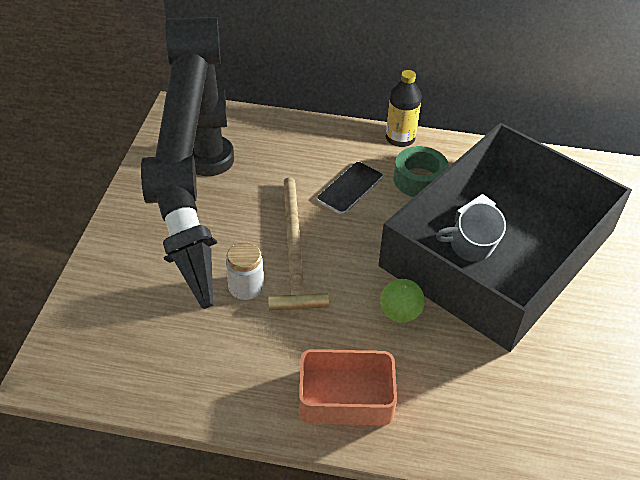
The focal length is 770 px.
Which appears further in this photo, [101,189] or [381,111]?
[101,189]

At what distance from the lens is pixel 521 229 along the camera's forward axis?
1.57 m

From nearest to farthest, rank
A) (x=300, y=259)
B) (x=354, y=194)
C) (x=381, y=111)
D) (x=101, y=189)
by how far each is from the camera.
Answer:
(x=300, y=259) → (x=354, y=194) → (x=381, y=111) → (x=101, y=189)

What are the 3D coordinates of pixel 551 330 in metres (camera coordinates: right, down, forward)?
(0.423, 0.165, 1.402)

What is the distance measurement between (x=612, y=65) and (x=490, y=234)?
0.53 metres

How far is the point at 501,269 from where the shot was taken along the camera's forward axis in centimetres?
149.5

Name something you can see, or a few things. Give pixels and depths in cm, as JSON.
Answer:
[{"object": "hammer", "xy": [295, 261], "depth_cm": 146.6}, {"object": "phone", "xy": [349, 188], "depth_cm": 163.1}]

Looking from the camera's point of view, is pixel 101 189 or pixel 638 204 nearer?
pixel 638 204

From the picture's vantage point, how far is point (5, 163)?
303.5cm

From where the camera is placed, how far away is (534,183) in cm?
163.8

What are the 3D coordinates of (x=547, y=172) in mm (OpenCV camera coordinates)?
(474, -141, 1597)

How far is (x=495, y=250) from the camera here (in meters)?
1.53

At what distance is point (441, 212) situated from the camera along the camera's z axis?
159.6 cm

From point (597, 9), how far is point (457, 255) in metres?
0.62

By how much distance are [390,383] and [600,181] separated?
609 millimetres

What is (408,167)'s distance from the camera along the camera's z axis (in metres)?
1.68

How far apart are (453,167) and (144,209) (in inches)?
25.03

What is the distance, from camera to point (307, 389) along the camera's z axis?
1302 mm
